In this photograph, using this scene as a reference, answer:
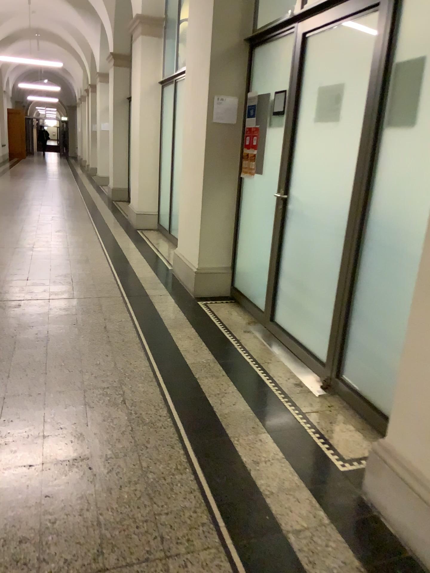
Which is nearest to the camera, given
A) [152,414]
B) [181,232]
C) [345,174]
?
[152,414]

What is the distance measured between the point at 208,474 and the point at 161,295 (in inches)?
94.8

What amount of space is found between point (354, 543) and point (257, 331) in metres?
1.98

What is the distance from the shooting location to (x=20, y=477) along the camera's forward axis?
191cm

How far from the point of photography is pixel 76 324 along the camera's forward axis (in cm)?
347

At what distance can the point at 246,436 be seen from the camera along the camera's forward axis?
227 cm

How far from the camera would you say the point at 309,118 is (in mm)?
3123

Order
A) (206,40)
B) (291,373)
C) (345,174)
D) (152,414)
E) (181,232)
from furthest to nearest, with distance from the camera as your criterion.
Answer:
(181,232) → (206,40) → (291,373) → (345,174) → (152,414)

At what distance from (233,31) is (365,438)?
3186mm

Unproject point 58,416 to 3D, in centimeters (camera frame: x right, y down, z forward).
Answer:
(-76, 67, 233)

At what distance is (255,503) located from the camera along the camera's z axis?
184 cm

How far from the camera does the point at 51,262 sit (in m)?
5.00

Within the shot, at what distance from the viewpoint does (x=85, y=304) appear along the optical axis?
3.89 meters

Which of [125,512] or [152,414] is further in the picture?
[152,414]

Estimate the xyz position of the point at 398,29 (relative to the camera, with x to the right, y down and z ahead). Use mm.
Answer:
(870, -1185, 2240)

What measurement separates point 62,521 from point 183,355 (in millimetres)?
1489

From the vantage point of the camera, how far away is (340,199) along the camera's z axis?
2727mm

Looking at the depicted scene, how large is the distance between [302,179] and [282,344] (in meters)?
1.16

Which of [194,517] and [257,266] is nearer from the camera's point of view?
[194,517]

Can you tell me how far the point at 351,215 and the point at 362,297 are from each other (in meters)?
0.45

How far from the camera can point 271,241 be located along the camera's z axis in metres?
3.52

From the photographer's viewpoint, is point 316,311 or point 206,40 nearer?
point 316,311

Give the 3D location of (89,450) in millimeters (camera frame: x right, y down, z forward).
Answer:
(-550, 750, 2098)
